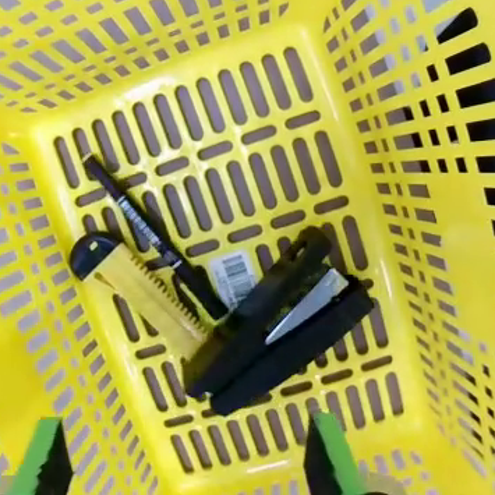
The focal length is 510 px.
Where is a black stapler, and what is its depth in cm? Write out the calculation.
Pixel: (301, 308)
Edges: (212, 409), (337, 270)
Size in pixels = sqrt((337 - 212)^2 + (409 - 270)^2) = 187 px
Physical size ≈ 11.0 cm
Distance from the camera = focal length * physical size / size in pixels = 510 * 11.0 / 187 = 30.0 cm
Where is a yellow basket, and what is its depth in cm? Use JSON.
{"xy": [382, 88], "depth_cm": 21.2}
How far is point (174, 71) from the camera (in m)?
0.29
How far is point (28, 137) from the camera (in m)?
0.30
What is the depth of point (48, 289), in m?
0.29
